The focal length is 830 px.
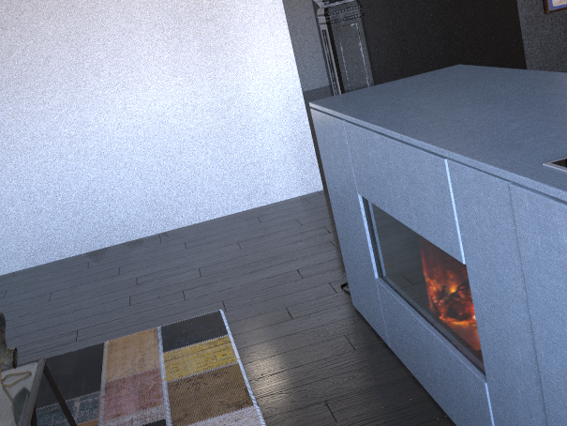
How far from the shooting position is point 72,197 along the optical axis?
513 centimetres

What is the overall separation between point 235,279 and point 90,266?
125cm

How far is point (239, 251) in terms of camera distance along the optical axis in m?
4.48

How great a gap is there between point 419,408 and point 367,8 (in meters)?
6.76

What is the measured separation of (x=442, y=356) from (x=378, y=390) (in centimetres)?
43

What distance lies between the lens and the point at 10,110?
16.3ft

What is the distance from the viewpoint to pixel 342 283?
3587mm

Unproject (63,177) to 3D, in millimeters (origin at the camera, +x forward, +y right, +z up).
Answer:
(5092, -1354, 216)

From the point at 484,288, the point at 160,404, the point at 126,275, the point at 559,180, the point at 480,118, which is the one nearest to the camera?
the point at 559,180

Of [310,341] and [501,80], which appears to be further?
[310,341]

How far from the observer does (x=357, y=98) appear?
2.90 meters

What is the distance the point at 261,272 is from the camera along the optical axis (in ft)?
13.2

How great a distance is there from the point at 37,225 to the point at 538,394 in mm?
4033

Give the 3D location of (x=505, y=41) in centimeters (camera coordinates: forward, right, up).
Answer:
(571, 152, 117)

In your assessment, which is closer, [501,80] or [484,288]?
[484,288]

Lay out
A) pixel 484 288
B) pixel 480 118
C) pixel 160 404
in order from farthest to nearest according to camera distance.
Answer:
pixel 160 404
pixel 480 118
pixel 484 288

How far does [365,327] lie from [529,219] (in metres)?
1.70

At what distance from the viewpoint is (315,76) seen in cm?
1120

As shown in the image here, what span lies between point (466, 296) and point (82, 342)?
2.15 metres

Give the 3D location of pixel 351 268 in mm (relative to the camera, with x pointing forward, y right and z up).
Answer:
(3146, 258, -211)

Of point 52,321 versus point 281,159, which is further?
point 281,159

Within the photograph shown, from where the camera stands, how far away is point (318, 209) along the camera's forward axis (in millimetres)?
4949

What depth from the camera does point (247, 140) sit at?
17.3ft
